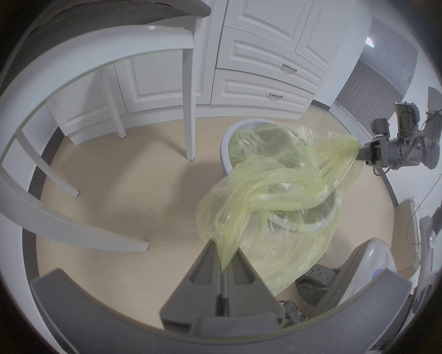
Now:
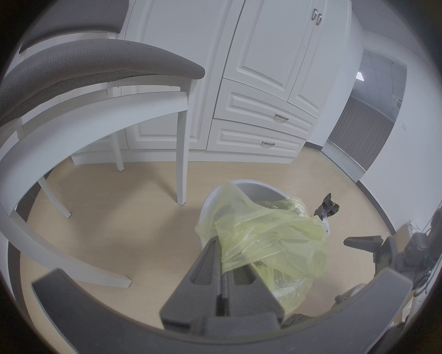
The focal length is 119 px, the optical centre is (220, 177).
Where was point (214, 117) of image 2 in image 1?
[217, 67]
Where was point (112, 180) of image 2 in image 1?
[116, 148]
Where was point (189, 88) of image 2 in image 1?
[194, 27]
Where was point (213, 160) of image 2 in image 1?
[219, 115]
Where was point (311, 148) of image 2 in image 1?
[319, 107]
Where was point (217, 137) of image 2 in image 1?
[222, 89]
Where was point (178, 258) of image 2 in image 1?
[194, 212]
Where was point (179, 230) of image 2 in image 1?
[192, 184]
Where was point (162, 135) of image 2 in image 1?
[162, 92]
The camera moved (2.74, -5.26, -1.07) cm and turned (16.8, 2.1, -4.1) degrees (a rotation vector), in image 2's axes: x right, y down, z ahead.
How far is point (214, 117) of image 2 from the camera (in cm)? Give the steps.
Same point in image 1: (217, 67)
Lens distortion: too large to triangulate
Depth: about 52.4 cm
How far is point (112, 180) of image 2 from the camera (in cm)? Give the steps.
Same point in image 1: (116, 148)
Lens distortion: too large to triangulate
Depth: about 43.3 cm
